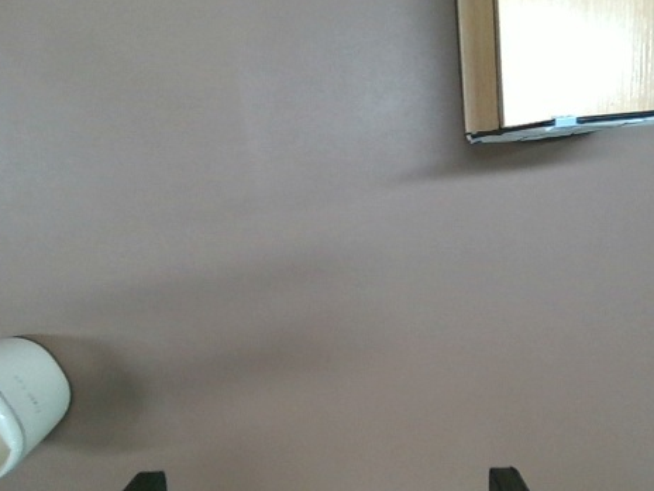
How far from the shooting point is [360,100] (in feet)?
2.066

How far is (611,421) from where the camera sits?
678mm

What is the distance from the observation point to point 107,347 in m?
0.678

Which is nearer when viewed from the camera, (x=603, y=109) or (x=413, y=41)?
(x=603, y=109)

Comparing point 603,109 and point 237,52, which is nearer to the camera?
point 603,109

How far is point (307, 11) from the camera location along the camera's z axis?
618 mm

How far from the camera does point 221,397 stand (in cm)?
68.5

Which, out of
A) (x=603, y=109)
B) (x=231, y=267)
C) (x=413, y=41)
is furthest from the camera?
(x=231, y=267)

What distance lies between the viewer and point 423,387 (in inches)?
26.65

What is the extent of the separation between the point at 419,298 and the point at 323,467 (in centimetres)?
25.7

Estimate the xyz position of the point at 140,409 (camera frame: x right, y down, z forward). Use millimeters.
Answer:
(-234, 207, 689)

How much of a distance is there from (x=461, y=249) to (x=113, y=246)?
0.414m

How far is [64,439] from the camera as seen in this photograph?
0.697m

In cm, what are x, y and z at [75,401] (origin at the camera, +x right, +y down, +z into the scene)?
(-31.3, 19.5, 68.9)

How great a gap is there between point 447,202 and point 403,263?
0.089m

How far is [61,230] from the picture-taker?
25.97 inches

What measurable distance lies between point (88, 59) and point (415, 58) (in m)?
0.364

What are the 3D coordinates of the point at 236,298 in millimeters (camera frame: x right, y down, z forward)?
(-109, 65, 666)

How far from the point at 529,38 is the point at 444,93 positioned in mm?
165

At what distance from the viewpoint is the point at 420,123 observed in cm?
63.2

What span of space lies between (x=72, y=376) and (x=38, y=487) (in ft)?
0.535

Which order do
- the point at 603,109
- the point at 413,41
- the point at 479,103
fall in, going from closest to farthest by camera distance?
the point at 603,109, the point at 479,103, the point at 413,41

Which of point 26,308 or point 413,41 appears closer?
point 413,41
